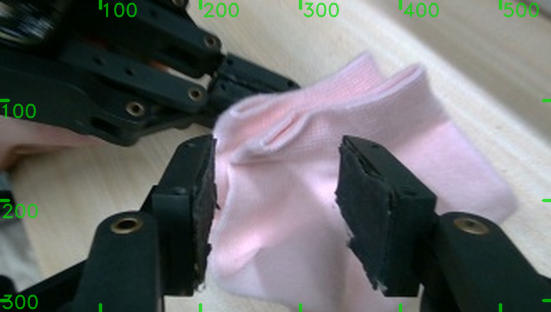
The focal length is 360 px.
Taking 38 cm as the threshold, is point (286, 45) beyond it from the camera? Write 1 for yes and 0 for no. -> 0
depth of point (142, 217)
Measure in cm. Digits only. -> 6.9
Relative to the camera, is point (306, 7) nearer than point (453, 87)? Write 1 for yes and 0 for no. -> 0
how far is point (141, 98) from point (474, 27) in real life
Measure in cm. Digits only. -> 15.1
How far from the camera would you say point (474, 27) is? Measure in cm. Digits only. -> 17.0
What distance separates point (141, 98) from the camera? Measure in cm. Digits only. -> 11.6
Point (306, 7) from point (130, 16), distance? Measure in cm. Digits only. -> 10.1
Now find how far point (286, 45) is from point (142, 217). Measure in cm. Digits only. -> 14.1
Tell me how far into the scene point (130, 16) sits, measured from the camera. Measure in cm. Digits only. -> 12.5
